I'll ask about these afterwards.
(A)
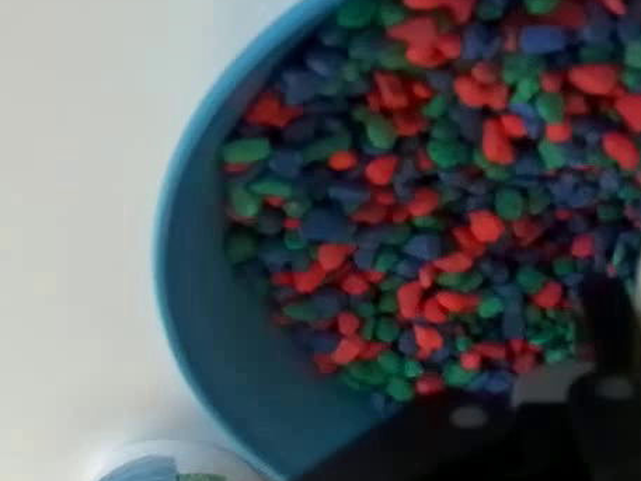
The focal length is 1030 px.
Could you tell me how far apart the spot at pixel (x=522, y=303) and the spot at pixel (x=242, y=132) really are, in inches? roughly 3.6 inches
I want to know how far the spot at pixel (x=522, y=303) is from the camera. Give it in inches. The depth is 10.0 inches.
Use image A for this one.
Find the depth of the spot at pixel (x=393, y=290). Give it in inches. The depth is 9.7 inches.
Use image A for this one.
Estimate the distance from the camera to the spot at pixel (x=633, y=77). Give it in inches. Its depth is about 8.0 inches.
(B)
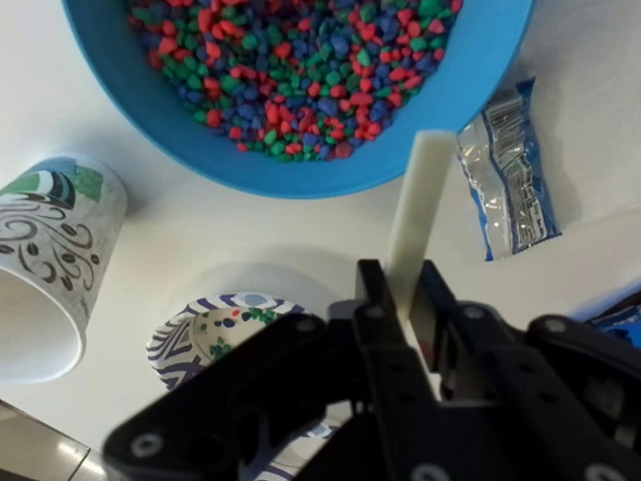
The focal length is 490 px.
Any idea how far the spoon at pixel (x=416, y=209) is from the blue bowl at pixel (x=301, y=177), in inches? Looks like 4.3 inches.
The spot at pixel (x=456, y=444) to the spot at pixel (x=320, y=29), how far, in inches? They're about 7.8 inches apart.
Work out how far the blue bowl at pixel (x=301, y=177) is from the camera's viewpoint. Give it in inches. I'd estimate 9.5 inches.
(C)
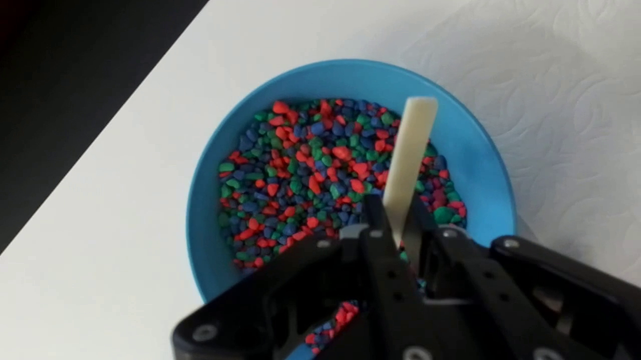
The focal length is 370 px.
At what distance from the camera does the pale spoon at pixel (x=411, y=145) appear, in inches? The depth is 5.9 inches.
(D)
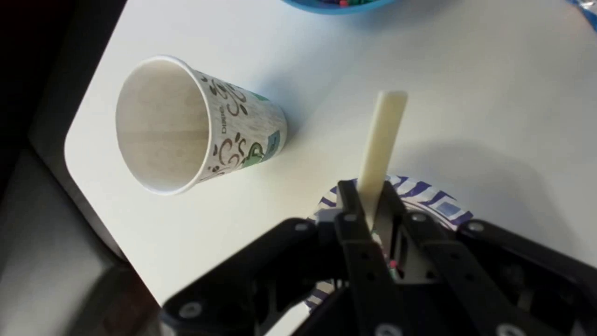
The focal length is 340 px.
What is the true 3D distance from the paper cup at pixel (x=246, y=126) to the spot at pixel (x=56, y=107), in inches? Best guess: 35.4 inches.
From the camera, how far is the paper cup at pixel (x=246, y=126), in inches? The paper cup at pixel (x=246, y=126) sits about 9.4 inches away.
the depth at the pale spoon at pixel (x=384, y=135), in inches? Roughly 5.7 inches.
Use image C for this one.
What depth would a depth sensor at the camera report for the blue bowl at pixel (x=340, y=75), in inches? Its depth is about 8.2 inches.
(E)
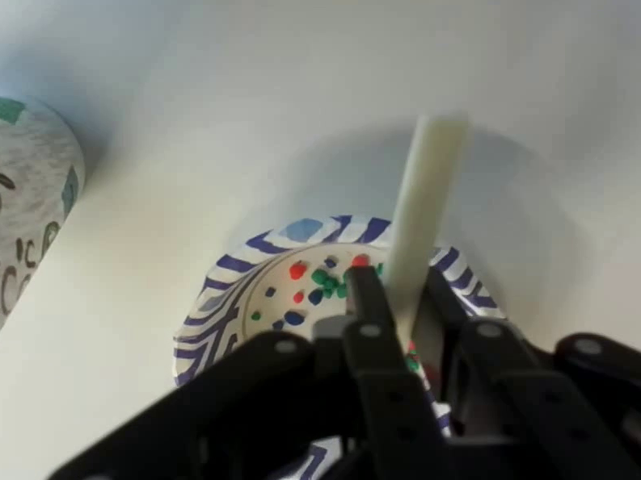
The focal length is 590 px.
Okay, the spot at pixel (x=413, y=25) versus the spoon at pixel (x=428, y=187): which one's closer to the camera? the spoon at pixel (x=428, y=187)
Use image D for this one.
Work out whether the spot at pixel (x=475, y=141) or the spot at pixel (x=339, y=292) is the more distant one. Looks like the spot at pixel (x=475, y=141).
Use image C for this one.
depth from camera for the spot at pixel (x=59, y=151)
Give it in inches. It's roughly 25.0 inches from the lens.
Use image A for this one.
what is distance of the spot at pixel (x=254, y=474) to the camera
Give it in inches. Roughly 14.0 inches from the viewpoint.
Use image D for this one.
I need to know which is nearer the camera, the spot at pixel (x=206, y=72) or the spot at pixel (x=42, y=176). The spot at pixel (x=206, y=72) is nearer.
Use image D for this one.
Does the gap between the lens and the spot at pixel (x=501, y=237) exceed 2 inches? Yes.
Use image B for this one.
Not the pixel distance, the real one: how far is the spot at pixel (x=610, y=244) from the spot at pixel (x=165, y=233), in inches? I get 11.8 inches.
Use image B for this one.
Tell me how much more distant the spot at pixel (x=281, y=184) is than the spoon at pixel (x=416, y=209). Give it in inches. Around 3.8 inches deeper.
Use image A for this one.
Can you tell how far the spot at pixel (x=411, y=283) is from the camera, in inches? About 9.5 inches from the camera.
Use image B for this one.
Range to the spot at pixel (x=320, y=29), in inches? 8.9 inches, roughly.
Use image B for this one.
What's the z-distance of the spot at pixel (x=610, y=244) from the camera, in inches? Roughly 13.3 inches from the viewpoint.
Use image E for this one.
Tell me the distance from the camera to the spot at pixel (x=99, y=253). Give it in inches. About 10.9 inches from the camera.
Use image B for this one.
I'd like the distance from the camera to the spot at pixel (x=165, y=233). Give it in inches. 13.0 inches.
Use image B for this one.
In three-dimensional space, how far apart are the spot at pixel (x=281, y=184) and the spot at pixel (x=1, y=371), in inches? That's roughly 6.9 inches.
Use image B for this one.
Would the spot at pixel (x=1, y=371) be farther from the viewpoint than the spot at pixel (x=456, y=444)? Yes.
